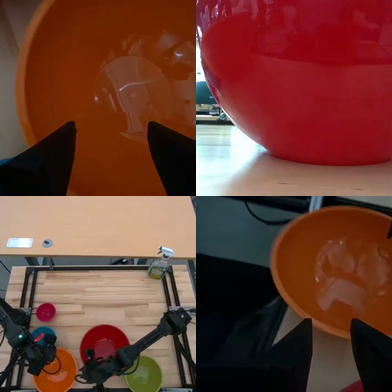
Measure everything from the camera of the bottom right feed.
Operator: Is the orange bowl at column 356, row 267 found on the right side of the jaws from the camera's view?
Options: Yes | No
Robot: Yes
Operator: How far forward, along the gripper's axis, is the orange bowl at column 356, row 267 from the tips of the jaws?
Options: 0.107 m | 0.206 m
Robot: 0.206 m
